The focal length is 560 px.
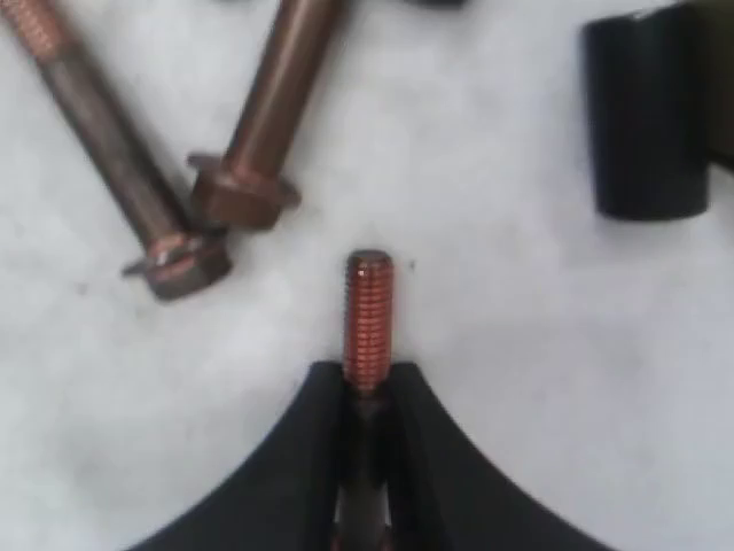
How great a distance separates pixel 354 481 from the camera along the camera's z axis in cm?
11.0

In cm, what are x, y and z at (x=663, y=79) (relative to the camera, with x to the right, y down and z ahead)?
(4.7, -2.7, 9.0)

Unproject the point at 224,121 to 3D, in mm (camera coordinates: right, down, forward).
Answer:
(-27, -24, 105)

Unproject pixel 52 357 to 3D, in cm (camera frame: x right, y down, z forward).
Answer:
(-6.7, 2.3, 12.0)

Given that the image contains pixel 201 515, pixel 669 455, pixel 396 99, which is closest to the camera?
pixel 201 515

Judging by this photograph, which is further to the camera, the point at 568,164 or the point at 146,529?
the point at 146,529

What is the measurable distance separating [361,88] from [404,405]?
58mm

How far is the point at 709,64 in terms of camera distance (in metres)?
0.088

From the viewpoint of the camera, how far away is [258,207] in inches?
3.84

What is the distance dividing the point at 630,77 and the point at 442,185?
0.037m

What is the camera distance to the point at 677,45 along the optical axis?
90mm

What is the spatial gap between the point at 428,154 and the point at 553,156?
24mm

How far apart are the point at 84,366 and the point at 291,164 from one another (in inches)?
2.48

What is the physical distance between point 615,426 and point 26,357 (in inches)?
5.07

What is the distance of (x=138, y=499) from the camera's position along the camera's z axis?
13.2 centimetres

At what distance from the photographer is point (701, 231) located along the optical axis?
0.372 ft

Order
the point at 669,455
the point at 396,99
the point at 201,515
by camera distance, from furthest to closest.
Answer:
the point at 669,455 > the point at 396,99 > the point at 201,515

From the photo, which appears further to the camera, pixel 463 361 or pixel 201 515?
pixel 463 361

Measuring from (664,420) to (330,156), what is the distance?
0.094 metres

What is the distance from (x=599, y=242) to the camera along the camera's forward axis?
113 mm

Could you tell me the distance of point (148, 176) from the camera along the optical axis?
100mm

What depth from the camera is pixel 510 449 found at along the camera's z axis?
5.06 inches
